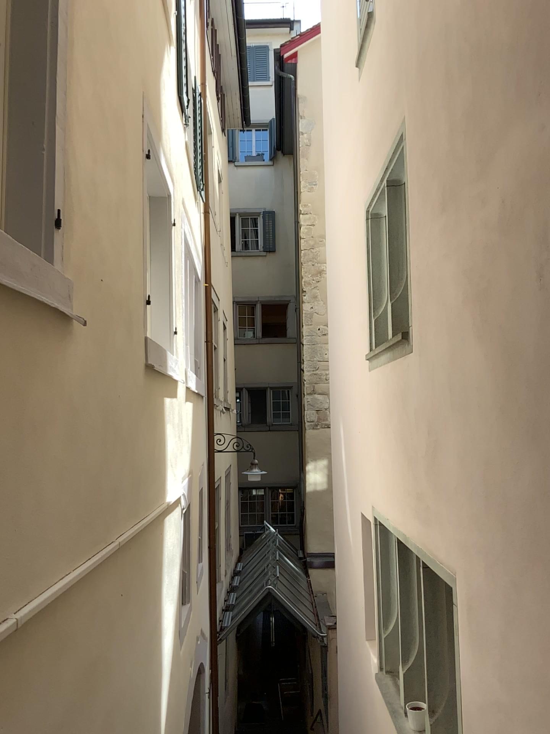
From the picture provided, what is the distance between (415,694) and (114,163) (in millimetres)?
3532

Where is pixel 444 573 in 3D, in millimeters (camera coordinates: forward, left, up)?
(3078, -847, -1051)

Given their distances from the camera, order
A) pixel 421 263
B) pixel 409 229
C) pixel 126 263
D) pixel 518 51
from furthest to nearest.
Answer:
pixel 409 229 → pixel 421 263 → pixel 126 263 → pixel 518 51

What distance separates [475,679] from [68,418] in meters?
2.00

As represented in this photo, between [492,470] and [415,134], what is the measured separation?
197 centimetres

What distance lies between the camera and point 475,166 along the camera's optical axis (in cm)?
251

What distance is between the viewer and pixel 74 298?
229cm

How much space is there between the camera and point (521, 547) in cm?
212

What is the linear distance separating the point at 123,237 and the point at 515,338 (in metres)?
1.91

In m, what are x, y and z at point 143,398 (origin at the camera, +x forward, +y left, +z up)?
(3.65, 0.80, -0.20)

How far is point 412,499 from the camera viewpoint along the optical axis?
370cm

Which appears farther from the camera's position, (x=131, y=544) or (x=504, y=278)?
(x=131, y=544)

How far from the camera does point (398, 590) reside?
13.2ft

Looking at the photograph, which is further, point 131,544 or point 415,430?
point 415,430

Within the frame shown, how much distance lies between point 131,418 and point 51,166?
1.47 meters

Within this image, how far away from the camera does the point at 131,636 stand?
3164 millimetres

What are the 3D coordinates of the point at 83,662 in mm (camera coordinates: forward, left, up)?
(2305, 729, -1122)

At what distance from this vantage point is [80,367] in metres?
2.37

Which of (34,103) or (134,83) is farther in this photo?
(134,83)

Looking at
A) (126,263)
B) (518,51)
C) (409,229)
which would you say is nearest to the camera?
(518,51)

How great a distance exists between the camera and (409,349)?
3.78 meters

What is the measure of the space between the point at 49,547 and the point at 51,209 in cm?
115

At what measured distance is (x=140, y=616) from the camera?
134 inches
